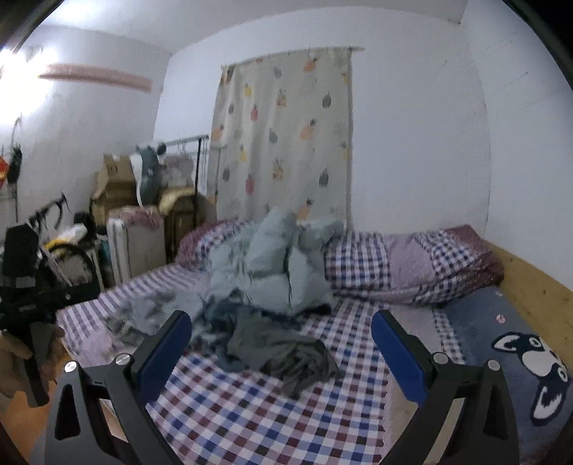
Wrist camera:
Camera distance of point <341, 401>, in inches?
Its depth is about 19 inches.
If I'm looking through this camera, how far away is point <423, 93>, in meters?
I'd say 1.00 meters.
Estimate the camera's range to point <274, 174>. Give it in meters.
1.56 meters or so.
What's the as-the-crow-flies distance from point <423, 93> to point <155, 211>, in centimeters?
approx 214 centimeters
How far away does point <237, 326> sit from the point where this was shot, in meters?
Roughly 0.67 meters.
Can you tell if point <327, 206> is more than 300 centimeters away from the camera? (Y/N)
N
